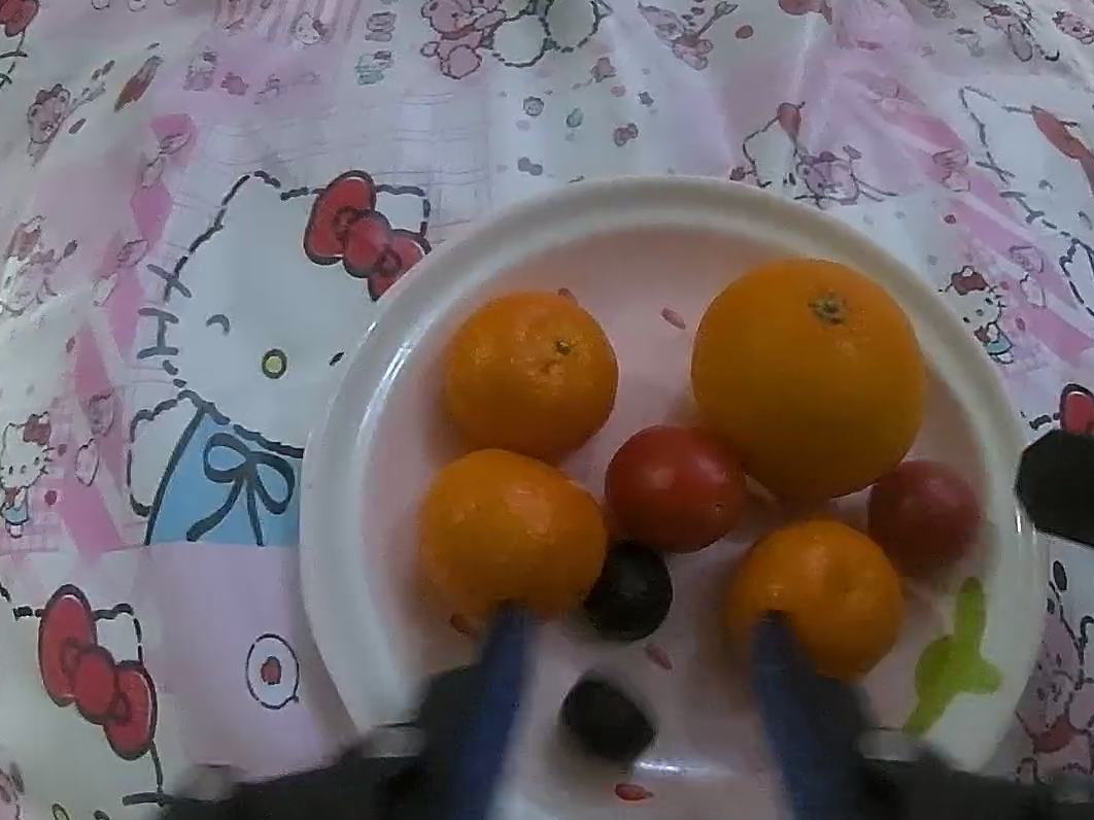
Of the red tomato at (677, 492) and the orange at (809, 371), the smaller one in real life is the red tomato.
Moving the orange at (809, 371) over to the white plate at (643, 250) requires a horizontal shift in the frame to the left.
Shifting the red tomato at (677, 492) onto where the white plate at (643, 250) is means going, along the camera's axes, 7 millimeters to the left, 71 millimeters up and 40 millimeters forward.
